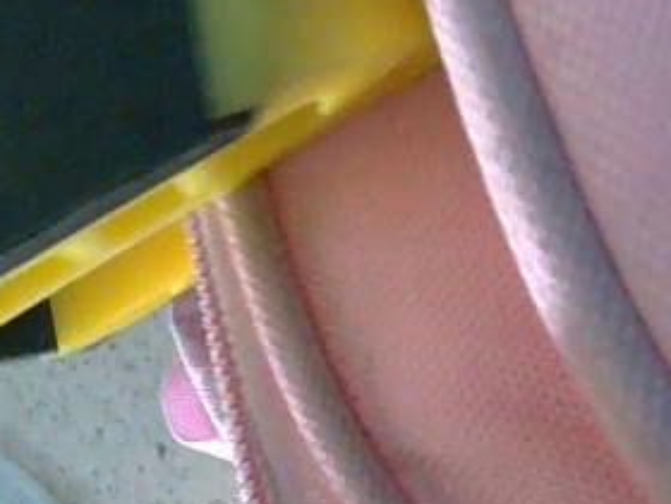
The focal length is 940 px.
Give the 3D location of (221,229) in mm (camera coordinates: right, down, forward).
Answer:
(-9, -2, 78)

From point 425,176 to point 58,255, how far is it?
2.8 centimetres

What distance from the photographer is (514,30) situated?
0.066 metres

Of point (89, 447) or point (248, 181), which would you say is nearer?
point (248, 181)

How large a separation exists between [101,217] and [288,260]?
0.020 m

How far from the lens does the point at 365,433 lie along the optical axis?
0.076 metres

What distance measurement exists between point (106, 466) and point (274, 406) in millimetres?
212

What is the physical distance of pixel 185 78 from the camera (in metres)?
0.061

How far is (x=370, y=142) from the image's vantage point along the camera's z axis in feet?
0.245

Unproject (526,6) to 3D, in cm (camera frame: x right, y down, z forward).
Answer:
(1.3, -1.7, 6.6)

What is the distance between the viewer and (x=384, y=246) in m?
0.076

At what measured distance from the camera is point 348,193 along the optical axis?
0.076m

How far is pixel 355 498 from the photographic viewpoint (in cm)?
7.3

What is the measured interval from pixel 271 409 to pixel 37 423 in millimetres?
240

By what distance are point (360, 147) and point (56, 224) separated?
0.086ft

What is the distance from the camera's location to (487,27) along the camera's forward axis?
66 mm

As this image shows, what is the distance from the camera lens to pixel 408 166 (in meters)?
0.074

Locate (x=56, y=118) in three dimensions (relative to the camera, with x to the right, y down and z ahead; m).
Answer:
(-0.018, -0.008, 0.060)

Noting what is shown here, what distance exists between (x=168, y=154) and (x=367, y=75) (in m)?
0.015
